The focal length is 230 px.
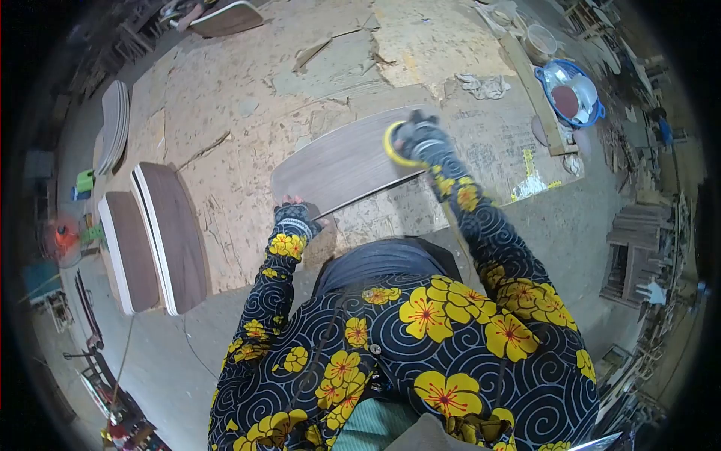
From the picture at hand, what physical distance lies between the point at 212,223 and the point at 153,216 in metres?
0.21

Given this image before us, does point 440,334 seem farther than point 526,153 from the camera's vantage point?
No

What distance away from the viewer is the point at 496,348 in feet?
0.56

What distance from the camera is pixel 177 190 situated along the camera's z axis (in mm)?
568

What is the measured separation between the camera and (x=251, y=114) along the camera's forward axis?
57.5 centimetres

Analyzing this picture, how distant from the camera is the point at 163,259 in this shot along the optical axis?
460 millimetres

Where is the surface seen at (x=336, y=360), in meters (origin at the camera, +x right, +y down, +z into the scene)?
(-0.024, 0.126, 0.210)

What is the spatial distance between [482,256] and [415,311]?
177 mm

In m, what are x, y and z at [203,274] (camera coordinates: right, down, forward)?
(-0.521, 0.125, 0.630)

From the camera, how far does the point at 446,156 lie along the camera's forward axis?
38.2 cm

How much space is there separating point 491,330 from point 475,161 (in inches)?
21.20

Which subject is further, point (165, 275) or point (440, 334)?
point (165, 275)

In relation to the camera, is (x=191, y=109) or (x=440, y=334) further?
(x=191, y=109)

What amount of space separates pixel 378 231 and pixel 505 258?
0.36 m

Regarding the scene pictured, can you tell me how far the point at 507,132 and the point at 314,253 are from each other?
27.61 inches

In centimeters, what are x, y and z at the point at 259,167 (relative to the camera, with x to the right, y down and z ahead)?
(-29.2, -19.8, 60.2)

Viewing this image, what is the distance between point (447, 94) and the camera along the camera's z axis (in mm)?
555

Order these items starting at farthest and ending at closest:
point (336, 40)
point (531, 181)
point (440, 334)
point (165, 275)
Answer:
point (531, 181) → point (336, 40) → point (165, 275) → point (440, 334)

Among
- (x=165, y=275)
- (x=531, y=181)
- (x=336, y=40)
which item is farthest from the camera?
(x=531, y=181)

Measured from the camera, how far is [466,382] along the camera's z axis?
0.16m

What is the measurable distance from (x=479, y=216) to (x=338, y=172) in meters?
0.34

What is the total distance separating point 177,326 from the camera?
1.51 meters

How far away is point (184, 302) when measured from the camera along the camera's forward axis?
0.52 metres
